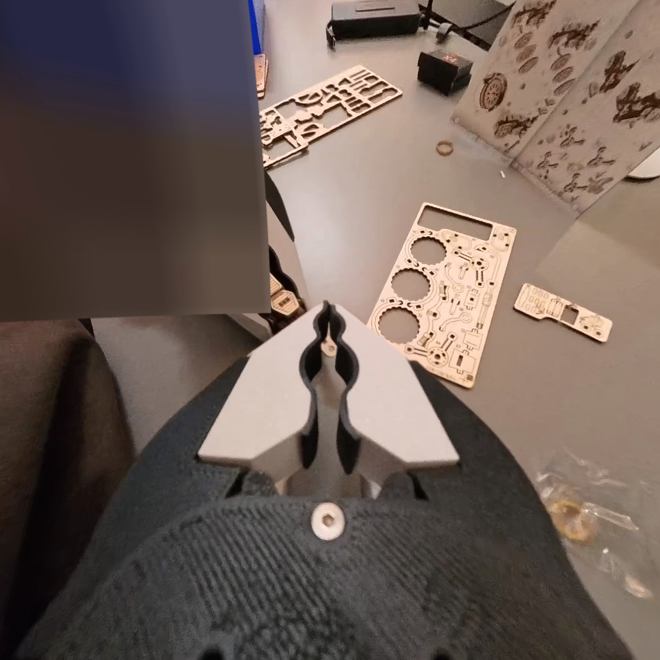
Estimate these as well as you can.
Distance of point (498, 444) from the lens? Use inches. Approx. 3 in
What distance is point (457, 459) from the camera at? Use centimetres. Approx. 6 cm
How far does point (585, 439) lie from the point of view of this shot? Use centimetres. Approx. 19 cm
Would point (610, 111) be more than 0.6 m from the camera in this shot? No
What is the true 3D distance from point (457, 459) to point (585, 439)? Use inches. Approx. 8 in
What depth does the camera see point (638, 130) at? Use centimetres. Approx. 22 cm
